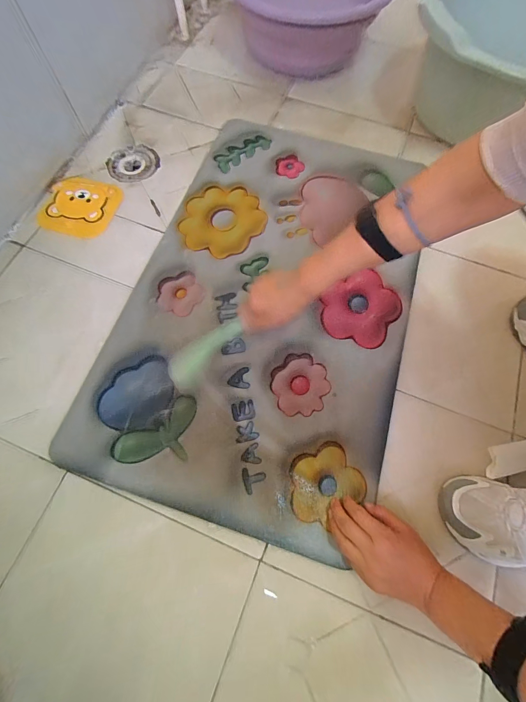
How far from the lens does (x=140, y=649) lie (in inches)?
15.13

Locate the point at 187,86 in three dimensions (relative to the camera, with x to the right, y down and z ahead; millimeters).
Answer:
(-170, -593, 692)

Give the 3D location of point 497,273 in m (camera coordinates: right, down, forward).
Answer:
(0.431, -0.143, 0.568)

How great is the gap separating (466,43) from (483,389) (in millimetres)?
609

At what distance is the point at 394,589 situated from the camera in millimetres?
354

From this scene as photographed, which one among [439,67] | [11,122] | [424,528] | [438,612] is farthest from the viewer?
[439,67]

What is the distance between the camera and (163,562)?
408mm

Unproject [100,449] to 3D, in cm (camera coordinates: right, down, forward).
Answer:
(-23.0, 13.9, 43.6)

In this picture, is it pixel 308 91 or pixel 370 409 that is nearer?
pixel 370 409

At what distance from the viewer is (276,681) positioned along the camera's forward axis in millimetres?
366

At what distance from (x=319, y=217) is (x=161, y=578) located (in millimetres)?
636

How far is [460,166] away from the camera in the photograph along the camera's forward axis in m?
0.28

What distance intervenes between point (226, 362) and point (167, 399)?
0.347 feet

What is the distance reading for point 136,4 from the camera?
64.4cm

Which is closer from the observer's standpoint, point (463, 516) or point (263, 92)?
point (463, 516)

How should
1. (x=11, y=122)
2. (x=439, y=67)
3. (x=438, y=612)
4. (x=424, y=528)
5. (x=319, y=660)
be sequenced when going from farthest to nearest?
(x=439, y=67)
(x=11, y=122)
(x=424, y=528)
(x=319, y=660)
(x=438, y=612)

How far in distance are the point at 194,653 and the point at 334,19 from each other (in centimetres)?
106.2

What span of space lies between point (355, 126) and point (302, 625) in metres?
0.90

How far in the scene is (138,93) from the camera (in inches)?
26.95

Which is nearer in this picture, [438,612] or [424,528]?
[438,612]

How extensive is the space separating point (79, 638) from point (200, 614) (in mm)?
150

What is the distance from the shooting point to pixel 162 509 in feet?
1.38

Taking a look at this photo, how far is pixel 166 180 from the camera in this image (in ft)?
2.02
